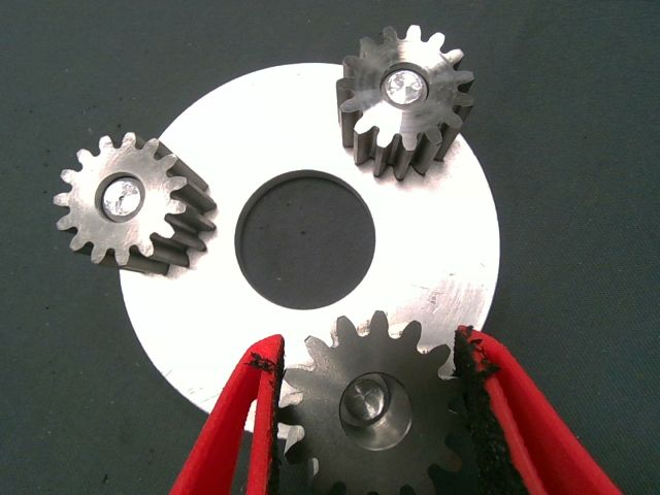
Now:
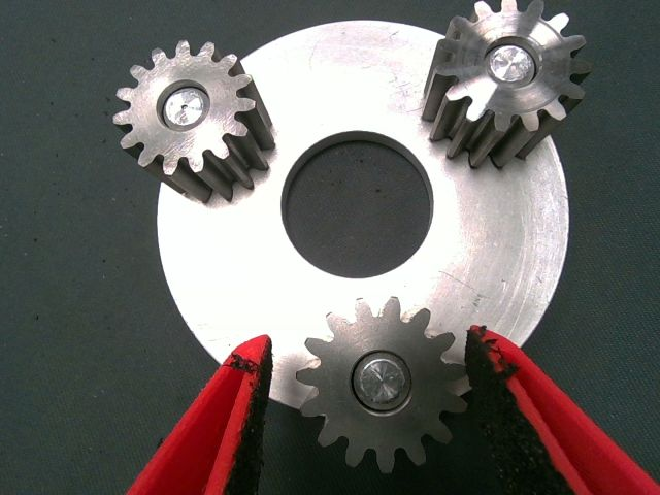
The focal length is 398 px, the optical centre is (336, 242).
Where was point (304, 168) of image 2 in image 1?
[250, 215]
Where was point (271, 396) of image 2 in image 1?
hidden
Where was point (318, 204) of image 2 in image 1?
[266, 248]
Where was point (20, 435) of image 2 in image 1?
out of view
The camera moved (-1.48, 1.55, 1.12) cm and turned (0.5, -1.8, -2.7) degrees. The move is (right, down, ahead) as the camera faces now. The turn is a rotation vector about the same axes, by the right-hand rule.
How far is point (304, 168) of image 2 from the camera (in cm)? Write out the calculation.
Same point in image 1: (250, 215)
Lens distortion: small
With the camera's turn undone = (250, 215) rotated by (-0.5, 1.8, 2.7) degrees = (264, 215)
Shift in y = 215 - 168 = 47 px
Pixels from centre = 215 - 242 = -27 px
Depth = (focal length · move down - pixels from centre · move ahead) / shift = (398 · 1.55 - (-27) · 1.12) / 47 = (616.9 - (-30.24)) / 47 = 647.14 / 47 = 13.8 cm
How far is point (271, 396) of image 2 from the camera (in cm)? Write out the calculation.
Same point in image 1: hidden, so can't triangulate
Depth ≈ 11.9 cm
